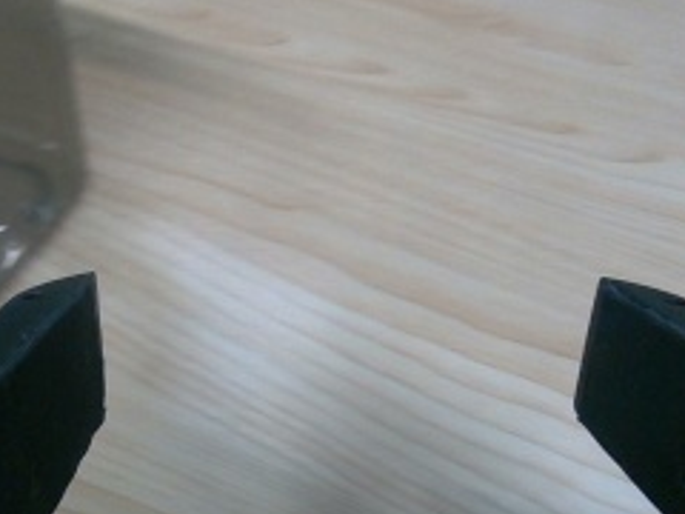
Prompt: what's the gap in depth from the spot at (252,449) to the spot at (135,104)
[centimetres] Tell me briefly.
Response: Estimated 8.4 centimetres.

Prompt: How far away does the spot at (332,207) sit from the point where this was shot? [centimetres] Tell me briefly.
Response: Estimated at 23.0 centimetres.

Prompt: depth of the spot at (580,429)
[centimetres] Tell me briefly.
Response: Approximately 18.6 centimetres.

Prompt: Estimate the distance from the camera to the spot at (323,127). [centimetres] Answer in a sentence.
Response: The camera is 25.7 centimetres from the spot at (323,127).

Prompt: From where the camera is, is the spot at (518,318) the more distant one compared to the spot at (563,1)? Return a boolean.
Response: False

